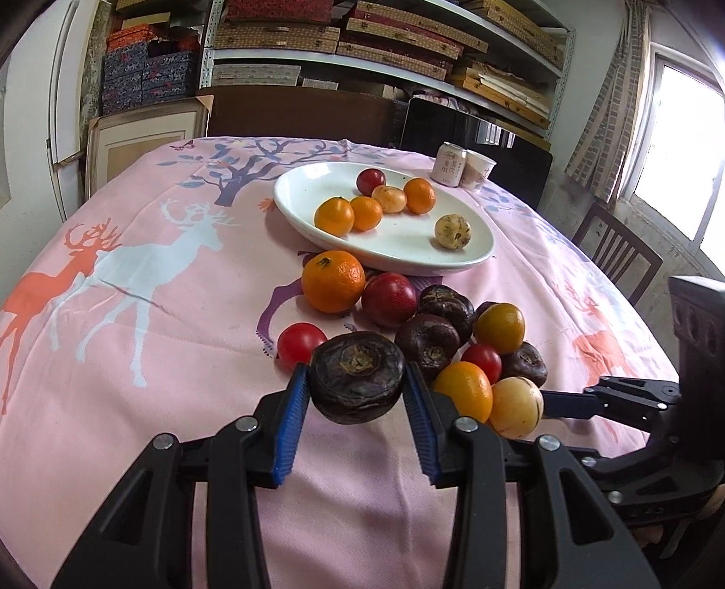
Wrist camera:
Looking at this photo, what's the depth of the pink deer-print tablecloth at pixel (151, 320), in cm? That's 15.3 cm.
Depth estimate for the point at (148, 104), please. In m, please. Depth: 0.826 m.
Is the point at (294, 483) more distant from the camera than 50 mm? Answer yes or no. yes
